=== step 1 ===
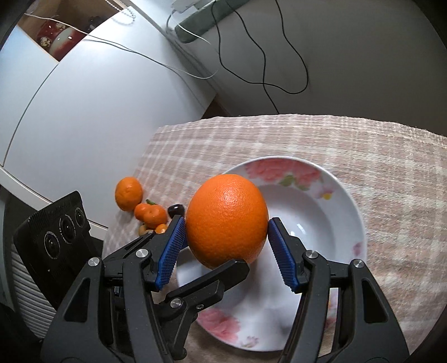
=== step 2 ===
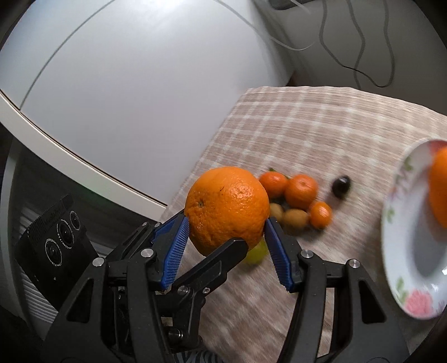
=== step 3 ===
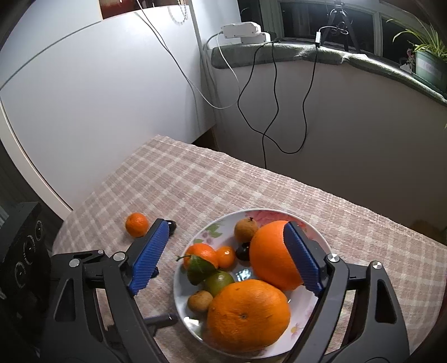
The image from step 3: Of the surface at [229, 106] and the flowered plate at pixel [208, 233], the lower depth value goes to the flowered plate at pixel [208, 233].
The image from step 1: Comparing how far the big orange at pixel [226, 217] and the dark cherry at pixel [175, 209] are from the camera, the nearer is the big orange.
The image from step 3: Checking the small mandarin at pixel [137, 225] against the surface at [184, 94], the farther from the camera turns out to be the surface at [184, 94].
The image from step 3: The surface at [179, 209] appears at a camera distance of 0.27 m.
